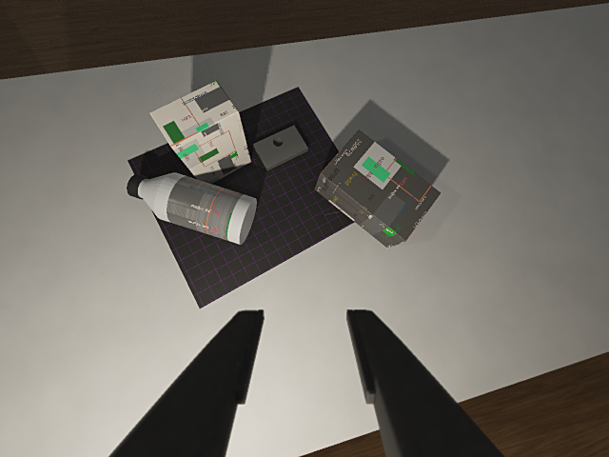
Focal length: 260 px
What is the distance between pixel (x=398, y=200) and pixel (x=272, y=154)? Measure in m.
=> 0.191
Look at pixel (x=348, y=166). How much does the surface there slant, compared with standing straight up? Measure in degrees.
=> 90
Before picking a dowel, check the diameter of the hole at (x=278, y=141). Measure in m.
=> 0.015
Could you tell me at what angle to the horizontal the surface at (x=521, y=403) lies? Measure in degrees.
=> 90
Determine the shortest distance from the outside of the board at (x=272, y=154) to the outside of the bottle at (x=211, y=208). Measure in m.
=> 0.060
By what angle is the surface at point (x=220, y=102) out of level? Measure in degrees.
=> 0
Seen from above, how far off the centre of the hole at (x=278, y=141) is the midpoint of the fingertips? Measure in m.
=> 0.221
